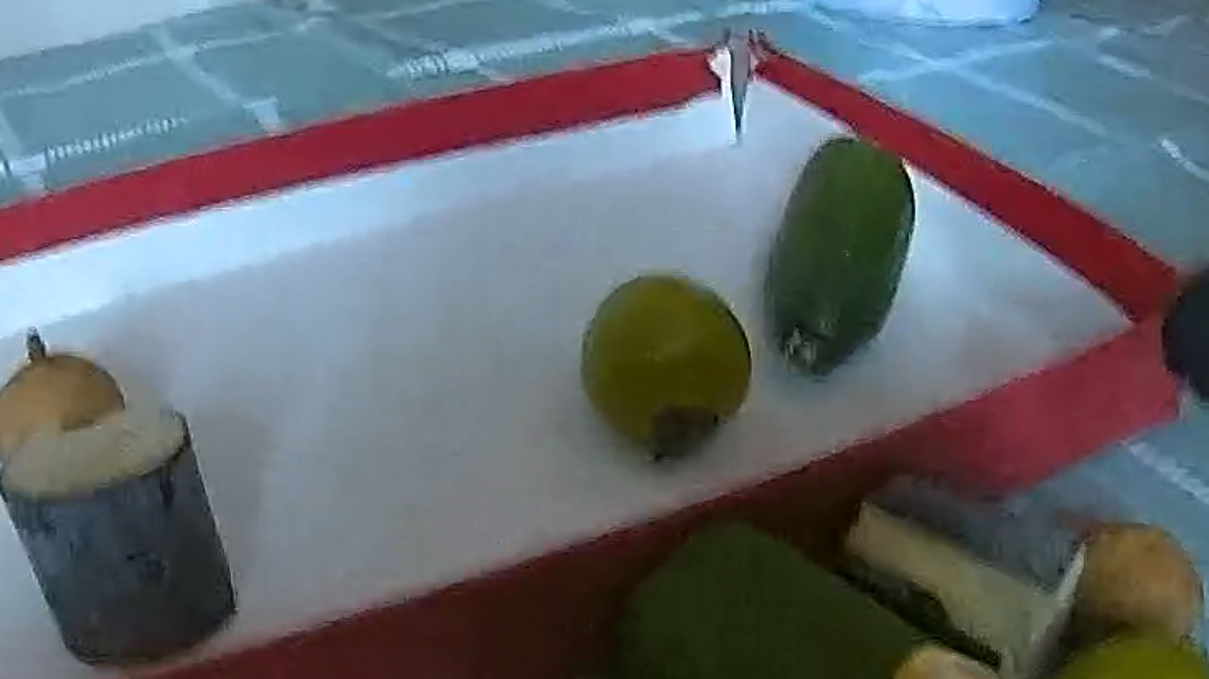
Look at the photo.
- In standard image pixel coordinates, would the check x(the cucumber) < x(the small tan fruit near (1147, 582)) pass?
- Yes
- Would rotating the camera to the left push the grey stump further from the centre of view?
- No
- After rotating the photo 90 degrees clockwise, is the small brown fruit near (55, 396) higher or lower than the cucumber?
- Higher
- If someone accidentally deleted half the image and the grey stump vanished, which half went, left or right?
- Left
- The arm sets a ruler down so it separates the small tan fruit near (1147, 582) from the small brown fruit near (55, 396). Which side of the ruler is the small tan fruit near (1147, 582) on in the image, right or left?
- Right
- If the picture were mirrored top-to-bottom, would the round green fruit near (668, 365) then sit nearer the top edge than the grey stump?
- No
